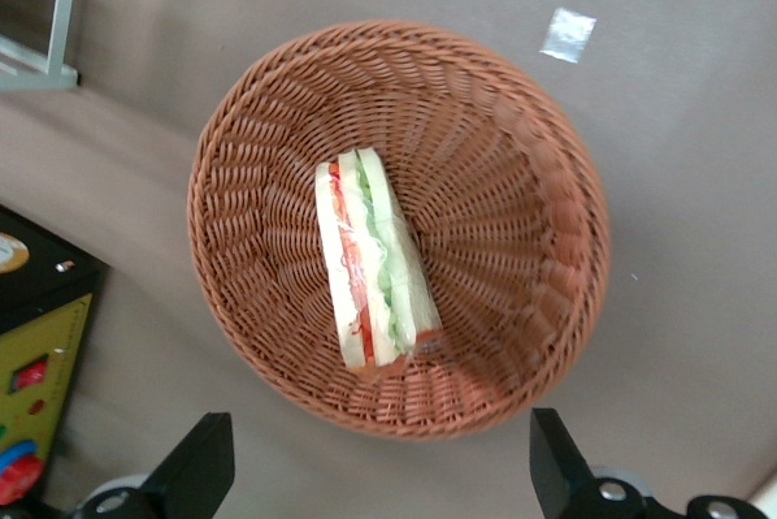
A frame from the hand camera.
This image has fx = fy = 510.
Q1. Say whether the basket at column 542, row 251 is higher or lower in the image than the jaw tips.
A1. higher

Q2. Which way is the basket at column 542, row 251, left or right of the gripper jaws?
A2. right

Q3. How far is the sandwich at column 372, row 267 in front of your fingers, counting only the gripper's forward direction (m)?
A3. roughly 0.142 m

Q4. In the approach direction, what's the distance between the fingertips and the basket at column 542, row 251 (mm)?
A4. roughly 203 mm

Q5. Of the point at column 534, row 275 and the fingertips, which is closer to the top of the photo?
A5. the point at column 534, row 275

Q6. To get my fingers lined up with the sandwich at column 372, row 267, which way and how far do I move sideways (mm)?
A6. left: 13 mm

